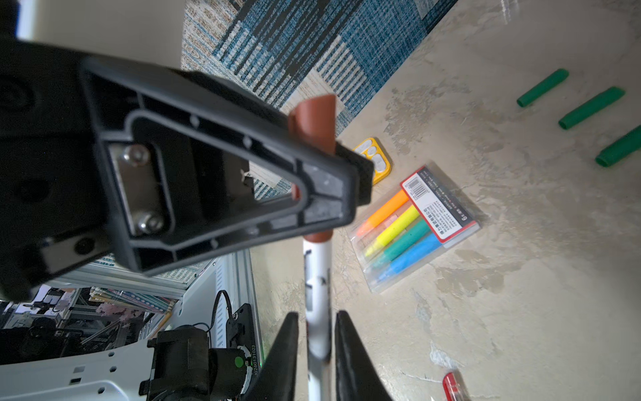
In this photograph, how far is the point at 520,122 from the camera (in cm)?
25.2

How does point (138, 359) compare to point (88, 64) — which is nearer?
point (88, 64)

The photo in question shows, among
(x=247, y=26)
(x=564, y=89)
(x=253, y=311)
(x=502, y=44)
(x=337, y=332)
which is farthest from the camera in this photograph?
(x=253, y=311)

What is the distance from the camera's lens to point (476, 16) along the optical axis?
1.148 feet

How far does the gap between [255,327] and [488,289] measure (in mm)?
362

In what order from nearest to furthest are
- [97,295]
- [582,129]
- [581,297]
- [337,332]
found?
[337,332] < [581,297] < [582,129] < [97,295]

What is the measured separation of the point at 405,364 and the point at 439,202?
16.6 cm

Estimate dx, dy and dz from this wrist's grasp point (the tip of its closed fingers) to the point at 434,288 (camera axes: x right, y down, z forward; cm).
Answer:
(12.7, 4.0, 14.8)

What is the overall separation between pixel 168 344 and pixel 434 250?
0.353 m

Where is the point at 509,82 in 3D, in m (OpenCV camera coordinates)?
(0.237, -0.132, 0.276)

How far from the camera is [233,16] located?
0.363m

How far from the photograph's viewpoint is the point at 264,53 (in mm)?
404

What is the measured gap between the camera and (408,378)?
0.228m

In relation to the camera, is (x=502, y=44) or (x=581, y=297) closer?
(x=581, y=297)

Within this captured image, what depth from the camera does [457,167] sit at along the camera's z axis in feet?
0.911

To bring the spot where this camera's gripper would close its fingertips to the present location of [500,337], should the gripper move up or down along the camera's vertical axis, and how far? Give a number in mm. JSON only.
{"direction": "down", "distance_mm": 62}

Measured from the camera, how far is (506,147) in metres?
0.251

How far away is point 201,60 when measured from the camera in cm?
38.5

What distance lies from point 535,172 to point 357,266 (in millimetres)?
217

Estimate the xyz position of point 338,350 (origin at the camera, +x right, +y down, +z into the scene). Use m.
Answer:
(0.007, 0.047, 0.075)

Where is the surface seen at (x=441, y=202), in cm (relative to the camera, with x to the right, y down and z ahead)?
(14.2, 0.4, 25.7)

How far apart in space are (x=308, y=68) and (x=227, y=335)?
1.655 feet

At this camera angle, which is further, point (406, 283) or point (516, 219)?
point (406, 283)

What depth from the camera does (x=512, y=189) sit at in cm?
23.2

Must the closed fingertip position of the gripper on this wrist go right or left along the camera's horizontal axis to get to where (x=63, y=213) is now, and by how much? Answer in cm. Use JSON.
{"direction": "left", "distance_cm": 7.7}

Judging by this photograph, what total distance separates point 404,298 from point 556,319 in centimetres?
12.2

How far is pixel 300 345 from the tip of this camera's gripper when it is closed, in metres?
0.276
